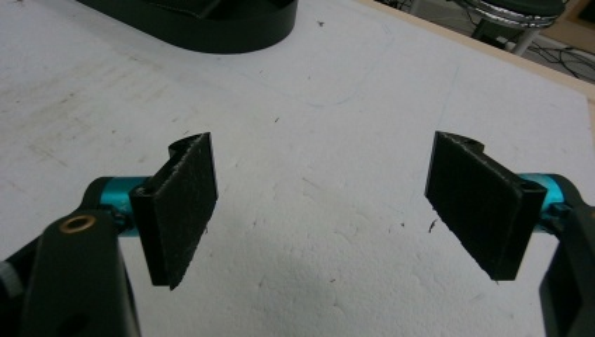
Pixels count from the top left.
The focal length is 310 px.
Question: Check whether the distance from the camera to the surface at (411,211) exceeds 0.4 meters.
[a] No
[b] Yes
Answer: [a]

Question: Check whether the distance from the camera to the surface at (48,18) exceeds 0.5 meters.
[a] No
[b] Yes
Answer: [a]

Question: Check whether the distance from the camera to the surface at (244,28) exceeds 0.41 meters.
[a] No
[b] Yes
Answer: [a]

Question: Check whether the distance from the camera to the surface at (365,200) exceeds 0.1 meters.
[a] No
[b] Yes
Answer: [b]

